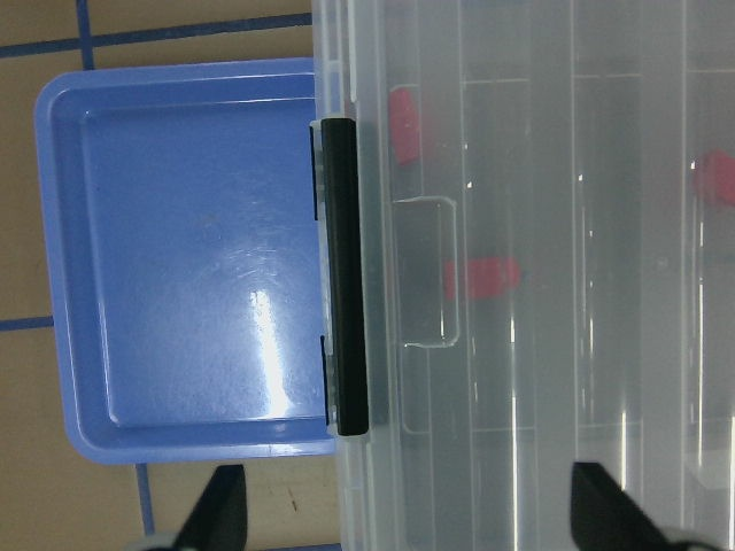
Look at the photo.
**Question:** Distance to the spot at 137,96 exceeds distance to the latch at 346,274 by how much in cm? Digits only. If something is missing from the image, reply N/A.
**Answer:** 15.1

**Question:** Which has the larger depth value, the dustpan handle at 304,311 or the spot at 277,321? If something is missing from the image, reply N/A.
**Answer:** N/A

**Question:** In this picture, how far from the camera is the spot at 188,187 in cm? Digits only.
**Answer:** 46.3

